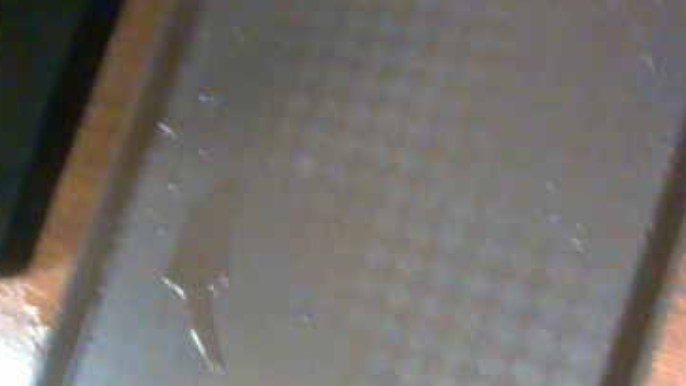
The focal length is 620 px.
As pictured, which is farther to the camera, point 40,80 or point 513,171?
point 40,80

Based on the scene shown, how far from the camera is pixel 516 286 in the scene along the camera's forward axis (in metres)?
0.321

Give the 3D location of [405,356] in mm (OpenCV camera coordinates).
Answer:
(32, 85, 321)

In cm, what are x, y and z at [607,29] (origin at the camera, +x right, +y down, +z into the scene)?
(13.5, -8.4, 34.9)

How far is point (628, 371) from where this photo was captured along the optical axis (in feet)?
0.993

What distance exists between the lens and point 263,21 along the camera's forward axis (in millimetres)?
390

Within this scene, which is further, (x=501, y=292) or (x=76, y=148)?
(x=76, y=148)

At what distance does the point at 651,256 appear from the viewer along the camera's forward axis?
31.4 centimetres

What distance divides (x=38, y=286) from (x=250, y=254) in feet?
0.482

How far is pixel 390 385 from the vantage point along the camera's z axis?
319mm

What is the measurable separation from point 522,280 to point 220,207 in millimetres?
172

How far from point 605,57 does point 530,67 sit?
1.43 inches

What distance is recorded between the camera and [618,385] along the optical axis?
30.2 centimetres

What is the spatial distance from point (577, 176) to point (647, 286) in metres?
0.062

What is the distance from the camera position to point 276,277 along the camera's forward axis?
0.345 meters

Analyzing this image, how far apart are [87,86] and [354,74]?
17.7 centimetres

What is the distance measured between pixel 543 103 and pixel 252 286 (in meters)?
0.185

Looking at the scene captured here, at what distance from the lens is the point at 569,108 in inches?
13.39

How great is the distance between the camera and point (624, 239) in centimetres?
31.8

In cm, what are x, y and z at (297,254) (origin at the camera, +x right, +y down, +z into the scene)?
(-2.6, 3.5, 34.6)

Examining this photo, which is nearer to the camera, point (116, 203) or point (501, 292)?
point (501, 292)
